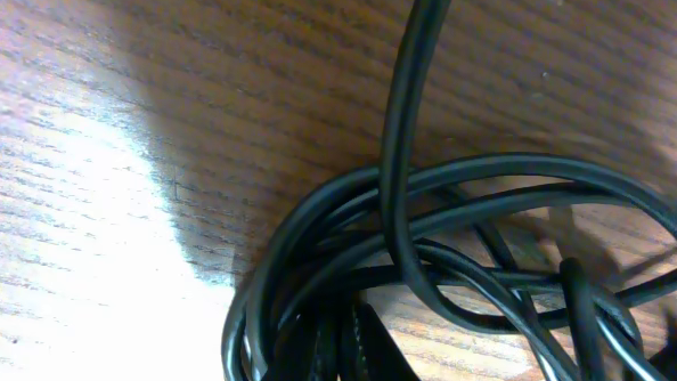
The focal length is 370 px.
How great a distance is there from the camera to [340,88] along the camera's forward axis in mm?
70

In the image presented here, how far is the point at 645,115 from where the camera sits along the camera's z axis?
0.265 feet

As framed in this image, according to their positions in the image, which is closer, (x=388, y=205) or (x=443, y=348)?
(x=388, y=205)

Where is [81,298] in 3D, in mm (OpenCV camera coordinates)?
(-60, 25, 84)

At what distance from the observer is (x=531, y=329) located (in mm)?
97

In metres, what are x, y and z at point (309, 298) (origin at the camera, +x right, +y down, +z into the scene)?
(-0.007, 0.025, 0.085)

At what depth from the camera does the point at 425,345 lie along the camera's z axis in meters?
0.104

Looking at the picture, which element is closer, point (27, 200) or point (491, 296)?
point (27, 200)

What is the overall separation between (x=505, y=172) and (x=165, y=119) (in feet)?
0.229

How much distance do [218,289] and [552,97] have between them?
85 mm

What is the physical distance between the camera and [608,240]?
9.6 centimetres

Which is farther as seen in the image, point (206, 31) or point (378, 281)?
point (378, 281)

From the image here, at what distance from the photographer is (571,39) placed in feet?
0.235

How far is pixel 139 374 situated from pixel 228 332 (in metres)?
0.031

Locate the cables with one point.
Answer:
(480,218)

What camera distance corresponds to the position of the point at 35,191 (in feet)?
0.235

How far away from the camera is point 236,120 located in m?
0.070
